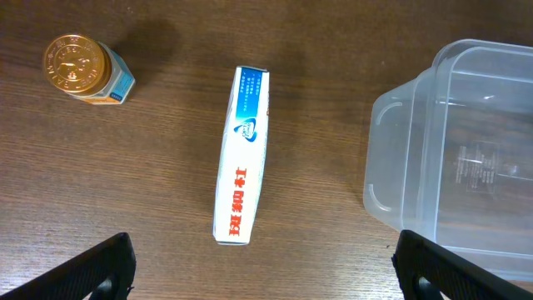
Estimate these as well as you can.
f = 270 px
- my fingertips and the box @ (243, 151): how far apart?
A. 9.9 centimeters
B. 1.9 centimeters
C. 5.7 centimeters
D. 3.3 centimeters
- A
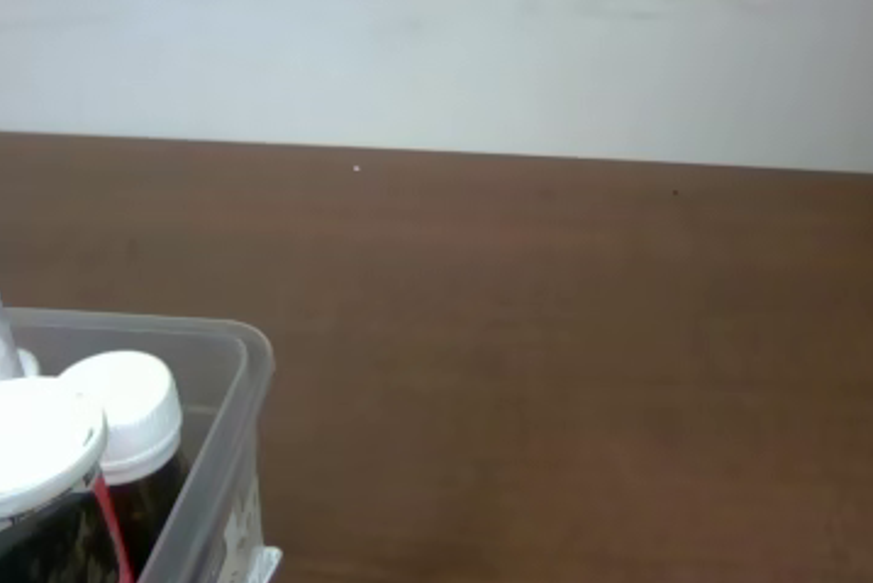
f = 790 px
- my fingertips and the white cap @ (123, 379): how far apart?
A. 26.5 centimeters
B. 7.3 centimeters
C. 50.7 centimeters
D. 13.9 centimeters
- D
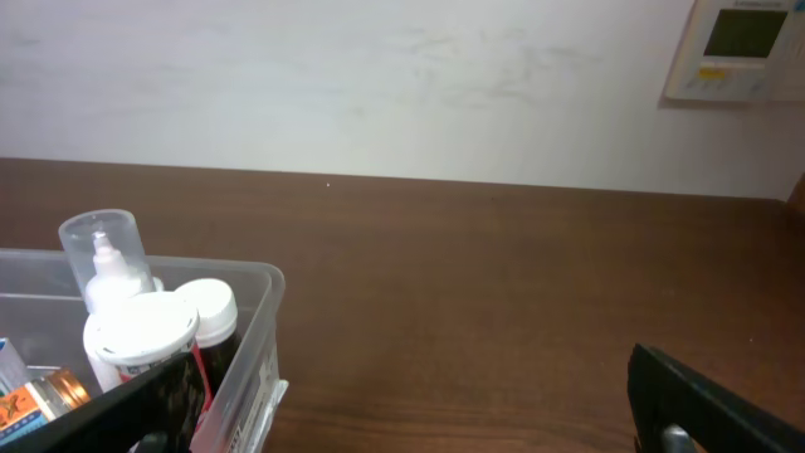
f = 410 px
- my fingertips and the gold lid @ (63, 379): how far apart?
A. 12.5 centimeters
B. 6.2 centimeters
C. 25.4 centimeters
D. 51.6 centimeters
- C
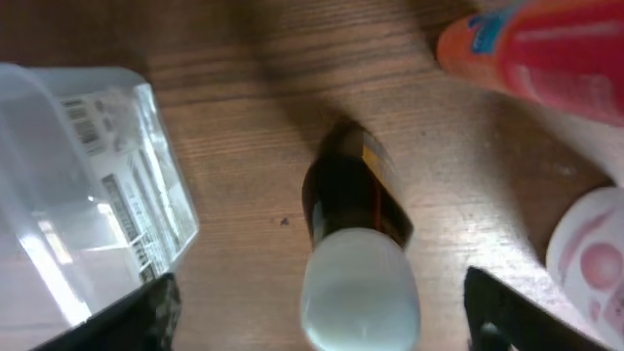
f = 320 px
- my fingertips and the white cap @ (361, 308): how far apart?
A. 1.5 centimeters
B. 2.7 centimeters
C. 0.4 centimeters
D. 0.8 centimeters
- B
